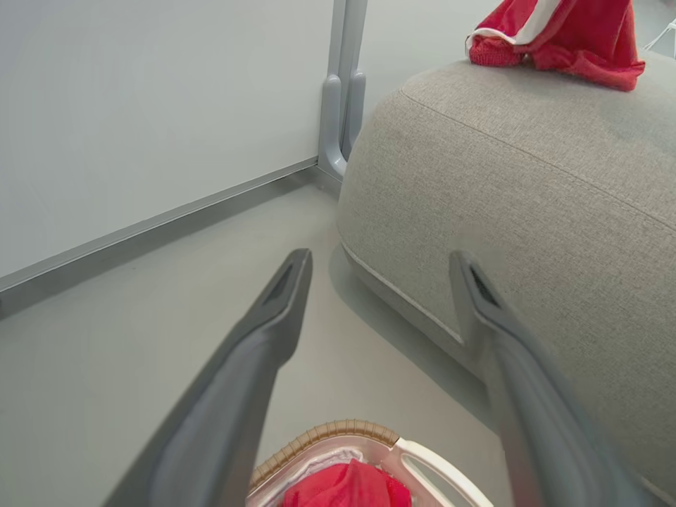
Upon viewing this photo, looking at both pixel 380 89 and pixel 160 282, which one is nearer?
pixel 160 282

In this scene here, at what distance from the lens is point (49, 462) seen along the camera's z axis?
0.36 metres

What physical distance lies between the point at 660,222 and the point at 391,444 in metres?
0.27

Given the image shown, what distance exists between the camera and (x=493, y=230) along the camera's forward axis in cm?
29.8

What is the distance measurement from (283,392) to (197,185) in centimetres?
33.3

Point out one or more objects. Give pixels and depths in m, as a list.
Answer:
- grey seat (588, 211): 0.253 m

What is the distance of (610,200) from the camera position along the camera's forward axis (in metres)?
0.25

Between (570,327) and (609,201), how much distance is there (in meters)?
0.11

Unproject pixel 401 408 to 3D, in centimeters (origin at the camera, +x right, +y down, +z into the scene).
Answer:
(8.2, 19.9, 43.6)

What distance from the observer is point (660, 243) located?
229mm

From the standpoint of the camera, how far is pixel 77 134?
390 mm

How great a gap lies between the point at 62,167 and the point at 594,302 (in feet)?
1.82

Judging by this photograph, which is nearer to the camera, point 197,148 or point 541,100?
point 541,100

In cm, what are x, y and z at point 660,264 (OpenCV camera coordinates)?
(24.2, 0.9, 22.9)

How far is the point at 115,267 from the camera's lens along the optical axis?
0.54 metres

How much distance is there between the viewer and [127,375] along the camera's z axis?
0.43 meters

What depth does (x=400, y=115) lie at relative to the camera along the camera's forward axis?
1.147 feet

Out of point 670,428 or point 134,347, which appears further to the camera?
point 134,347
